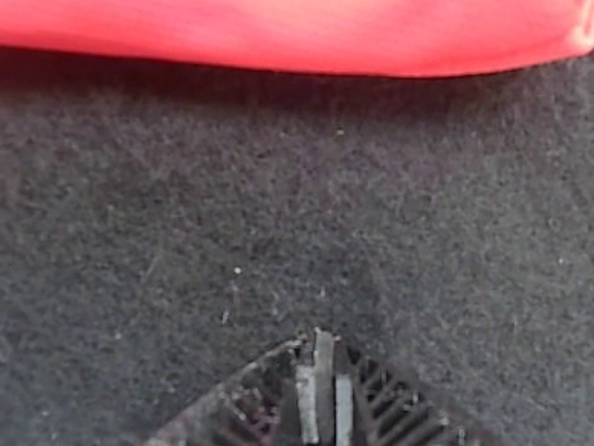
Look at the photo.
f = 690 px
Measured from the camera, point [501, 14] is 0.096 m away.
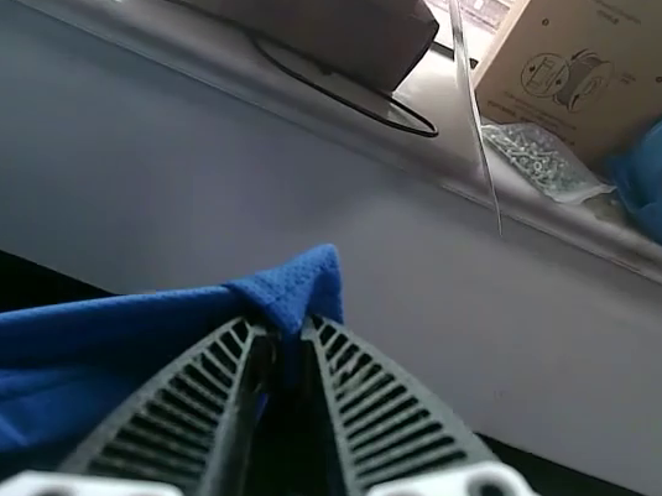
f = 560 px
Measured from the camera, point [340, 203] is 0.434 m away.
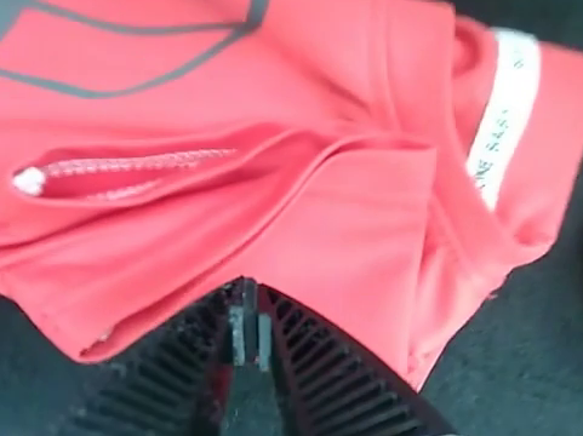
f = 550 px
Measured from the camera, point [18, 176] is 0.150 m away.
